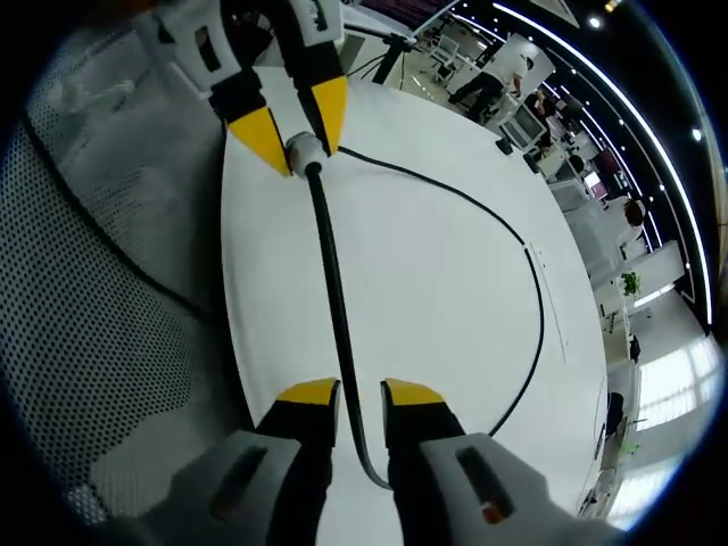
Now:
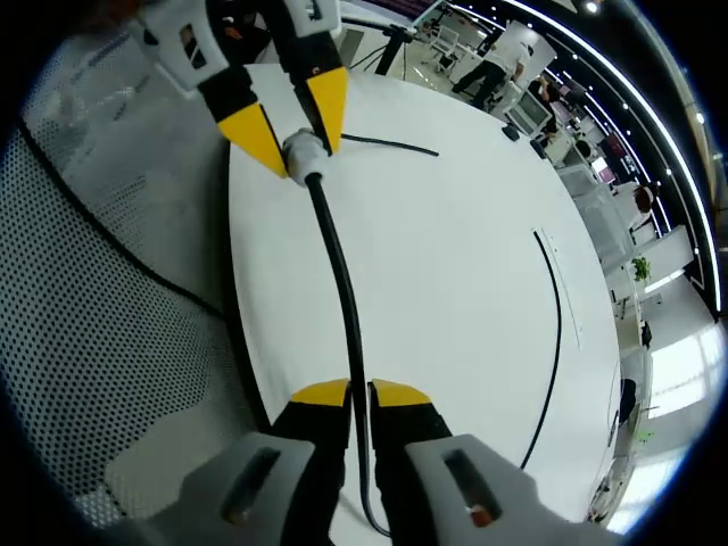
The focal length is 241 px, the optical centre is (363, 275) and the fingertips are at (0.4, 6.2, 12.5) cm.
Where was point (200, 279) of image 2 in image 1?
[188, 280]
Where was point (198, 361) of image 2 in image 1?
[184, 362]
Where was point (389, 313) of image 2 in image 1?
[376, 318]
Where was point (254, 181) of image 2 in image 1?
[250, 183]
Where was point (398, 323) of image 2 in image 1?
[384, 328]
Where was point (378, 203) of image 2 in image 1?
[370, 214]
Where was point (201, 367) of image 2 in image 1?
[187, 369]
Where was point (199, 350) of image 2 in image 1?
[185, 352]
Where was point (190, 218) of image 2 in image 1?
[182, 219]
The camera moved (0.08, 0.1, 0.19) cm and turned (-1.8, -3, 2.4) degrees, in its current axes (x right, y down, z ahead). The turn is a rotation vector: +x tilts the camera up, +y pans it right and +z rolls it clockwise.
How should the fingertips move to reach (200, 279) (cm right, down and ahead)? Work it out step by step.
In image 1: (188, 280)
Lens distortion: too large to triangulate
Depth by eye ≈ 16.2 cm
Right of the camera ≈ -13.2 cm
Down from the camera ≈ 0.3 cm
Offset = (right, down, depth) − fingertips = (-13.2, 0.3, 16.2) − (0.4, 6.2, 12.5) = (-13.6, -5.9, 3.7) cm
Would the fingertips close on that exact spot? no
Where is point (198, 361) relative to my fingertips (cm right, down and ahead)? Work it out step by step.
In image 1: (184, 362)
Lens distortion: too large to triangulate
Depth by eye ≈ 13.1 cm
Right of the camera ≈ -11.5 cm
Down from the camera ≈ 6.0 cm
Offset = (right, down, depth) − fingertips = (-11.5, 6.0, 13.1) − (0.4, 6.2, 12.5) = (-11.9, -0.2, 0.6) cm
Would the fingertips close on that exact spot? no
